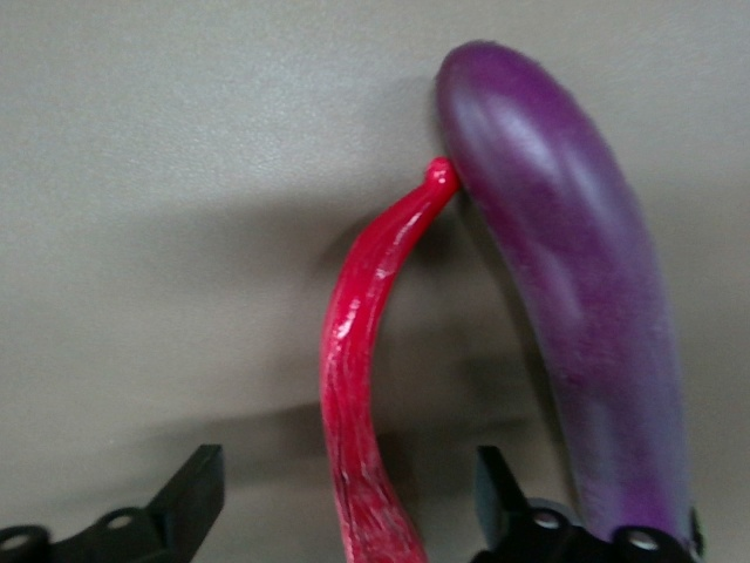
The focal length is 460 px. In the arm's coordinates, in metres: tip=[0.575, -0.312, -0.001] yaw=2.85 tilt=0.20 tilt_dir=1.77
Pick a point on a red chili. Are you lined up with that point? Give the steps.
Red chili: pixel (379, 534)
Where the gripper would land: (350, 458)
Gap right in the image ≈ 0.008 m
Gap up in the image ≈ -0.020 m
Image right, in the arm's axes = (cos(yaw), sin(yaw)) = (cos(2.85), sin(2.85)) = (-0.958, 0.287)
Image up, in the arm's axes = (-sin(yaw), cos(yaw)) = (-0.287, -0.958)
Move = gap right × image right + gap up × image up = 0.008 × (-0.958, 0.287) + (-0.020) × (-0.287, -0.958) = (-0.002, 0.021) m
Goal = tip + move = (0.575, -0.312) + (-0.002, 0.021) = (0.573, -0.291) m
Length of the move = √((-0.002)² + 0.021²) = 0.021 m
Lined up (within 0.02 m)? 0.021 ≥ 0.02, so no
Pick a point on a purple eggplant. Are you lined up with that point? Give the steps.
Purple eggplant: pixel (537, 169)
Where the gripper would land: (350, 458)
Gap right in the image ≈ 0.053 m
Gap up in the image ≈ 0.101 m
Image right, in the arm's axes = (cos(yaw), sin(yaw)) = (cos(2.85), sin(2.85)) = (-0.958, 0.287)
Image up, in the arm's axes = (-sin(yaw), cos(yaw)) = (-0.287, -0.958)
Move = gap right × image right + gap up × image up = 0.053 × (-0.958, 0.287) + 0.101 × (-0.287, -0.958) = (-0.080, -0.082) m
Goal = tip + move = (0.575, -0.312) + (-0.080, -0.082) = (0.495, -0.394) m
Length of the move = √((-0.080)² + (-0.082)²) = 0.115 m
Lined up (within 0.02 m)? 0.115 ≥ 0.02, so no
